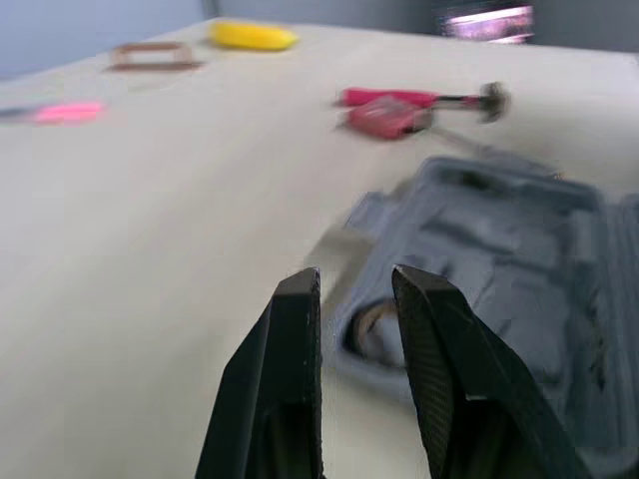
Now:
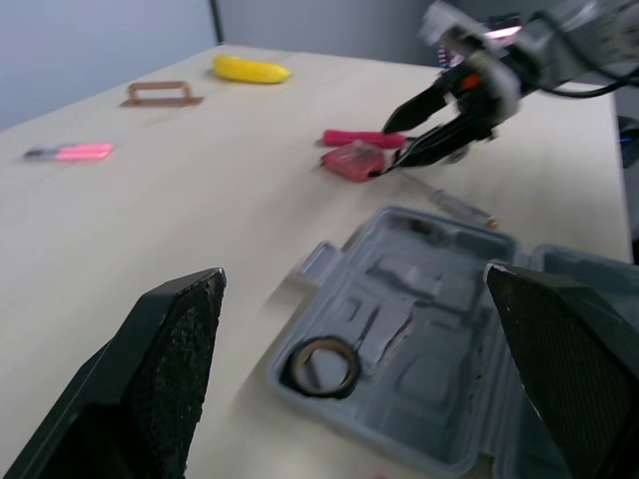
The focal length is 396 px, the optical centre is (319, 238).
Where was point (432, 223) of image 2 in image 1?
[491, 174]
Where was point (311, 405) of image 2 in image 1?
[387, 382]
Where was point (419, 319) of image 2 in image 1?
[501, 278]
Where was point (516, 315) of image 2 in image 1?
on the gripper
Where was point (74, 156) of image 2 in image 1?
[59, 116]
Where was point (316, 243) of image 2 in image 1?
[357, 197]
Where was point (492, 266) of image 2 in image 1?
on the gripper
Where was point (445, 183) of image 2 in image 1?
[489, 139]
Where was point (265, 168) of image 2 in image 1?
[282, 126]
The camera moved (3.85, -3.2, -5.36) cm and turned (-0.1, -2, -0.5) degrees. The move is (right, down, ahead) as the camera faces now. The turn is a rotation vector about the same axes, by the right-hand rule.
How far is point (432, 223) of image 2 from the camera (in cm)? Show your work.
In image 1: (491, 174)
Lens distortion: small
Corrected for the turn = (491, 174) rotated by (0.1, 2, 0.5) degrees = (508, 174)
Shift in x = 508 - 432 = 76 px
Pixels from centre = 508 - 319 = 189 px
Depth = (focal length × move right - pixels from centre × move ahead) / shift = (396 × 3.85 - 189 × (-5.36)) / 76 = (1524.6 - (-1013.04)) / 76 = 2537.64 / 76 = 33.4 cm
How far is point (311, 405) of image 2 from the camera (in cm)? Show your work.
In image 1: (387, 382)
Lens distortion: small
Corrected for the turn = (387, 382) rotated by (0.1, 2, 0.5) degrees = (400, 383)
Shift in x = 400 - 311 = 89 px
Pixels from centre = 400 - 319 = 81 px
Depth = (focal length × move right - pixels from centre × move ahead) / shift = (396 × 3.85 - 81 × (-5.36)) / 89 = (1524.6 - (-434.16)) / 89 = 1958.76 / 89 = 22.0 cm
